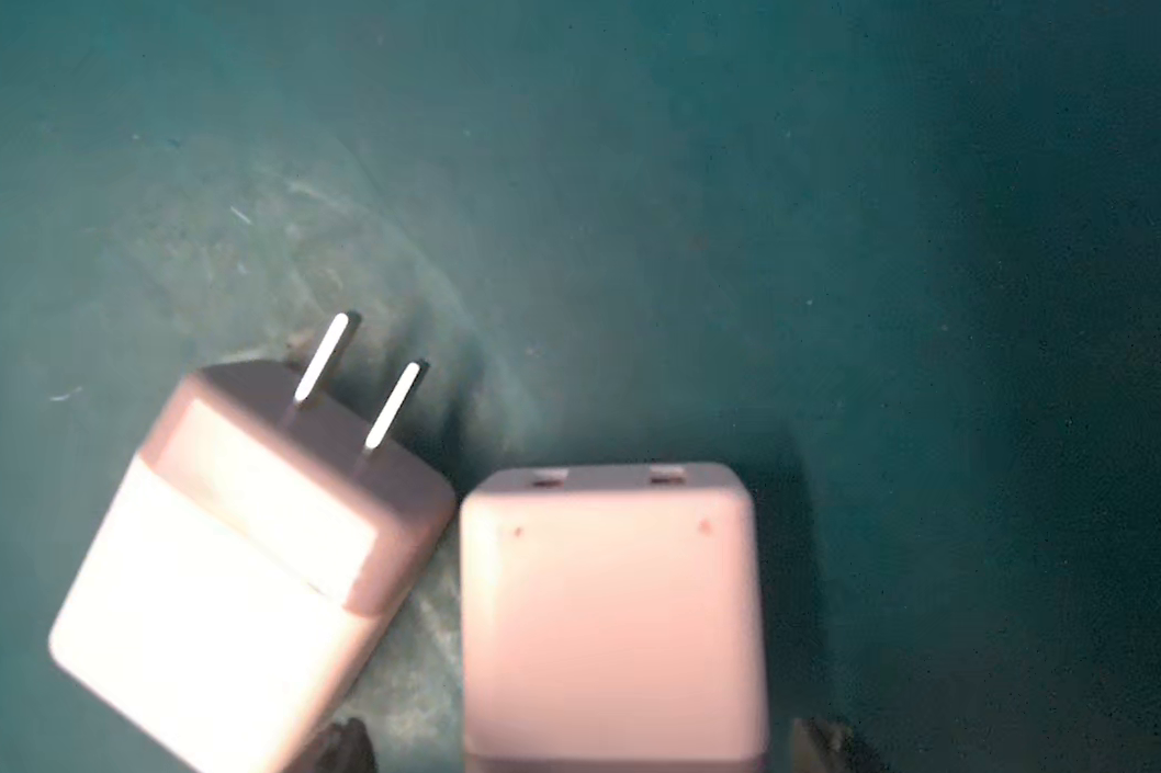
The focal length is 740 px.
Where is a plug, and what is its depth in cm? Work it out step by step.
Position in the image: (274, 522)
Opposite edges: (135, 454), (391, 617)
Size in pixels = √((391 − 135)² + (617 − 454)²) = 303 px
Real size ≈ 4.2 cm
Distance from the camera = focal length × real size / size in pixels = 740 × 4.2 / 303 = 10.3 cm
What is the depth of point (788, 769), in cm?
11.9
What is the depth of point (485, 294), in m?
0.12
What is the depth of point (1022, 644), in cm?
11.5
